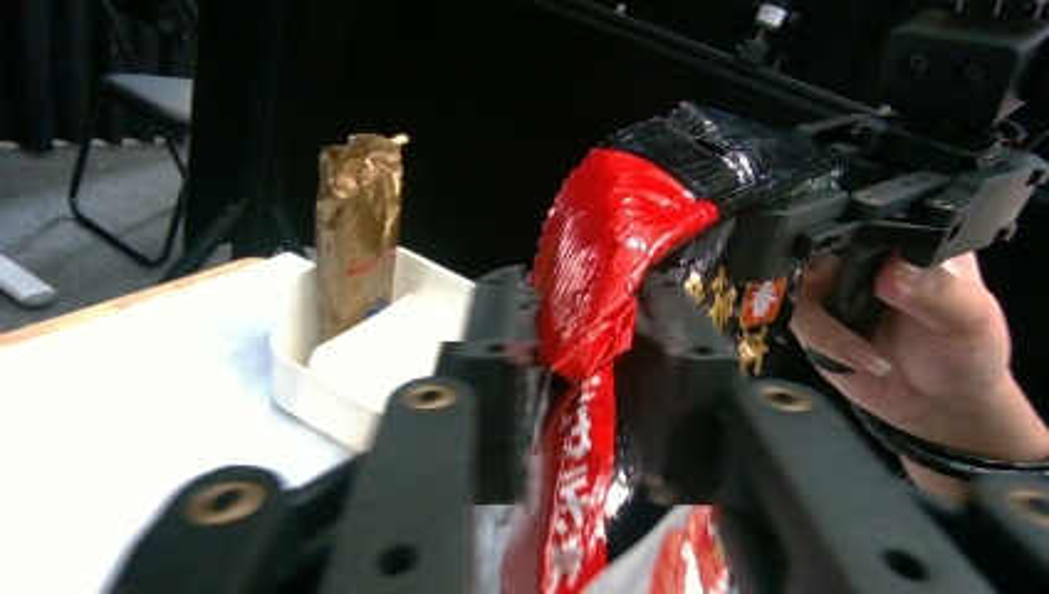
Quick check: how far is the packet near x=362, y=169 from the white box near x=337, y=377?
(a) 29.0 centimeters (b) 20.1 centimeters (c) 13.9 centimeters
(c)

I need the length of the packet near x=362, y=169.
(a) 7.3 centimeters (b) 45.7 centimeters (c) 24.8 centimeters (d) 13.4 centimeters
(d)

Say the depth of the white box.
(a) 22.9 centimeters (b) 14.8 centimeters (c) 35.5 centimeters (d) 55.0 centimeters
(c)

